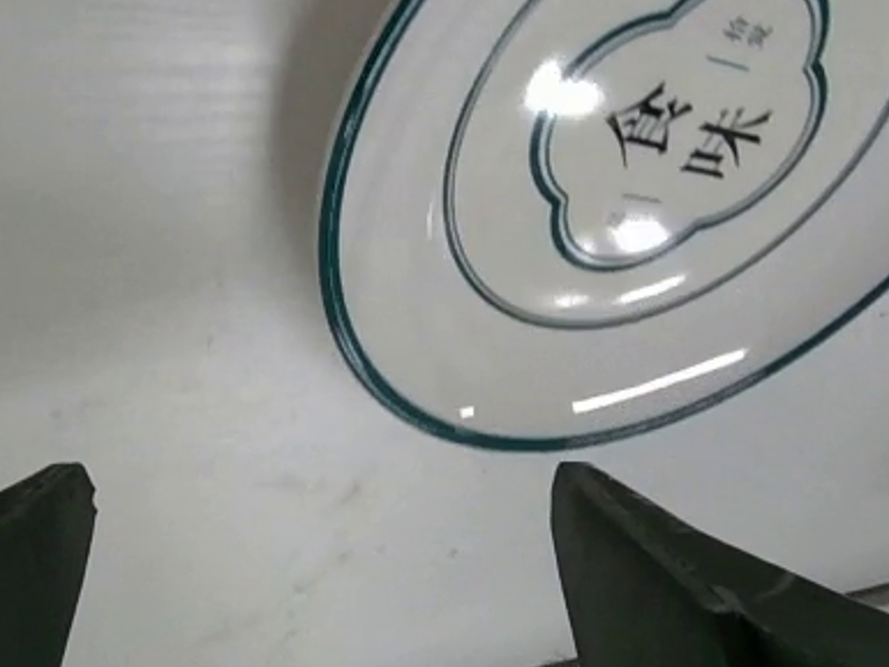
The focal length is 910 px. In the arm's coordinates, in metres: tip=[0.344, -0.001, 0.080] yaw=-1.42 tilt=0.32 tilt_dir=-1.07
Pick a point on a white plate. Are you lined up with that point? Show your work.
White plate: pixel (710, 68)
Going straight down, the gripper lands at: (232, 253)
Gap right in the picture ≈ 0.105 m
Gap up in the picture ≈ 0.028 m
Picture right, in the arm's axes = (cos(yaw), sin(yaw)) = (cos(-1.42), sin(-1.42)) = (0.150, -0.989)
Picture up, in the arm's axes = (-sin(yaw), cos(yaw)) = (0.989, 0.150)
Move = gap right · picture right + gap up · picture up = 0.105 · (0.150, -0.989) + 0.028 · (0.989, 0.150) = (0.043, -0.100) m
Target = tip + move = (0.344, -0.001) + (0.043, -0.100) = (0.387, -0.101) m
Length of the move = √(0.043² + (-0.100)²) = 0.109 m
Lined up (within 0.02 m)? 0.109 ≥ 0.02, so no
